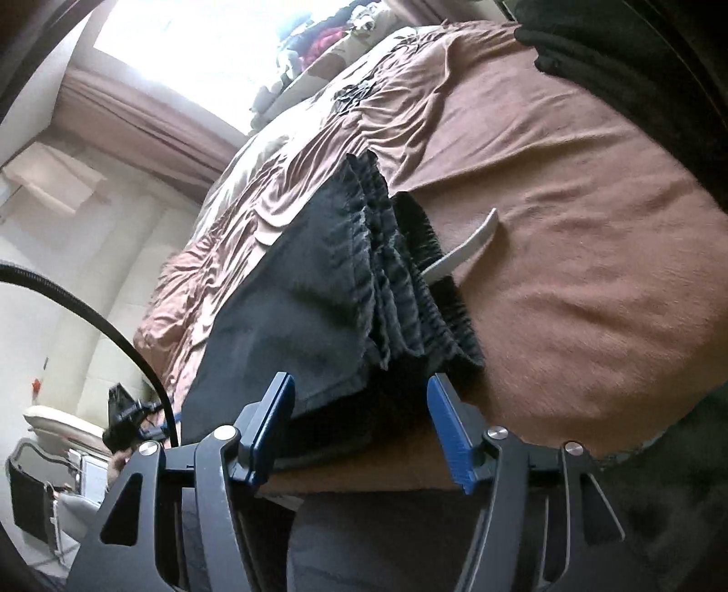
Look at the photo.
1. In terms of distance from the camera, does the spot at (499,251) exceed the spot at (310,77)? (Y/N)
N.
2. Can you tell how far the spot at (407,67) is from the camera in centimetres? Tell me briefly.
Around 40cm.
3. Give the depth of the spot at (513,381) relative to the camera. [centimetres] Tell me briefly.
Its depth is about 12cm.
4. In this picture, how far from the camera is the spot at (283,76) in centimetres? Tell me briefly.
I'd say 116cm.
